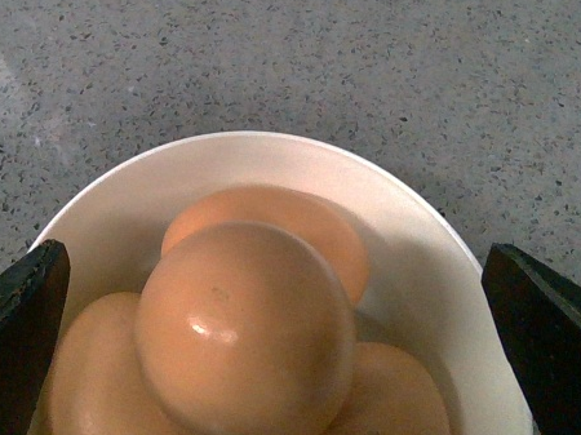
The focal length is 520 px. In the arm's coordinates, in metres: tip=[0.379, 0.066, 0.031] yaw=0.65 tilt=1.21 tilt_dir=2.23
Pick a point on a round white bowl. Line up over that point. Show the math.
Round white bowl: pixel (422, 303)
Spot straight below the gripper: (264, 257)
Offset right in the image: about 0.043 m
Offset up in the image: about 0.006 m (as if seen from straight overhead; perspective puts the point's pixel below the landing spot)
Image right, in the arm's axes = (cos(yaw), sin(yaw)) = (cos(0.65), sin(0.65)) = (0.796, 0.605)
Image up, in the arm's axes = (-sin(yaw), cos(yaw)) = (-0.605, 0.796)
Move = offset right * image right + offset up * image up = 0.043 * (0.796, 0.605) + 0.006 * (-0.605, 0.796) = (0.031, 0.031) m
New position = tip + move = (0.379, 0.066) + (0.031, 0.031) = (0.410, 0.097) m
Distance to move = sqrt(0.031^2 + 0.031^2) = 0.044 m
Already lined up (within 0.02 m)? 0.044 >= 0.02, so no
